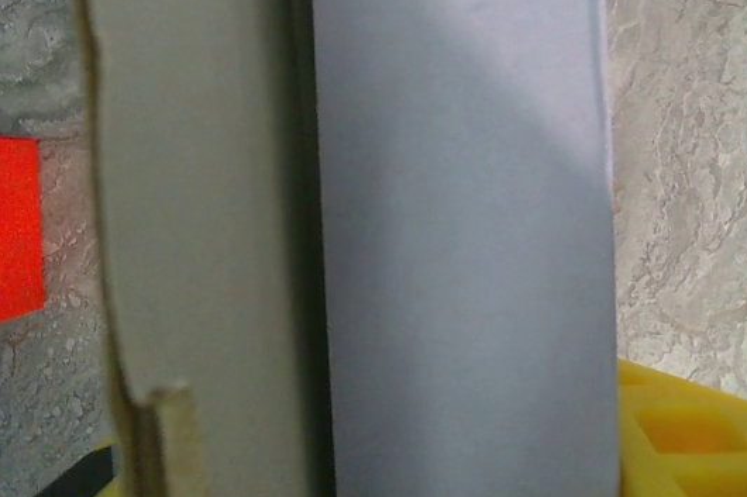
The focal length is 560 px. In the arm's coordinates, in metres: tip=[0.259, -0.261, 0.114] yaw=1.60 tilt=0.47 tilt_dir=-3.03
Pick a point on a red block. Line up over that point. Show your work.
Red block: at (21, 287)
Spot straight below the gripper: (464, 383)
Offset right in the image ≈ -0.152 m
Offset up in the image ≈ -0.002 m
Image right, in the arm's axes = (cos(yaw), sin(yaw)) = (cos(1.60), sin(1.60)) = (-0.029, 1.000)
Image up, in the arm's axes = (-sin(yaw), cos(yaw)) = (-1.000, -0.029)
Move = offset right * image right + offset up * image up = -0.152 * (-0.029, 1.000) + (-0.002) * (-1.000, -0.029) = (0.006, -0.152) m
New position = tip + move = (0.259, -0.261) + (0.006, -0.152) = (0.265, -0.413) m
Distance to move = sqrt(0.006^2 + (-0.152)^2) = 0.152 m
Lined up to begin with (within 0.02 m)? 0.152 >= 0.02, so no
